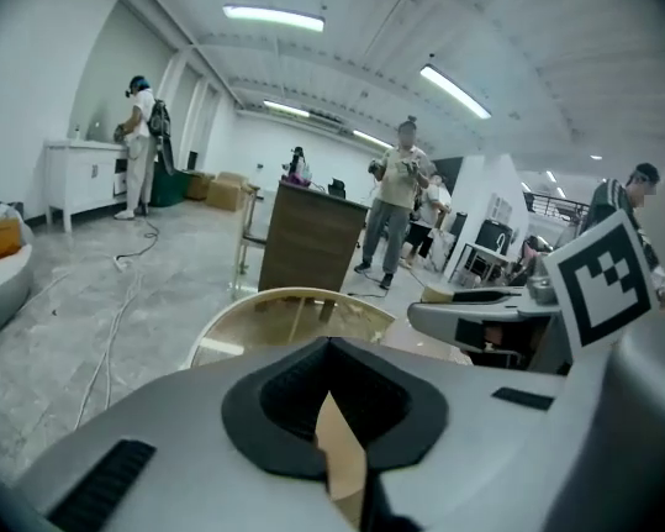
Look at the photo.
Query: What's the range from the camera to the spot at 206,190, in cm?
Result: 296.6 cm
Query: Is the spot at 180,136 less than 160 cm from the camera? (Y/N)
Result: N
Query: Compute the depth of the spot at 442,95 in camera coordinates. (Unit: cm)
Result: 203.1 cm
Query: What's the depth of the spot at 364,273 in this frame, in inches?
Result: 87.4 in
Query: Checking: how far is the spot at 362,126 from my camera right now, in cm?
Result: 388.8 cm
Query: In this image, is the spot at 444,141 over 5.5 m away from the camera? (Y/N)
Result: N
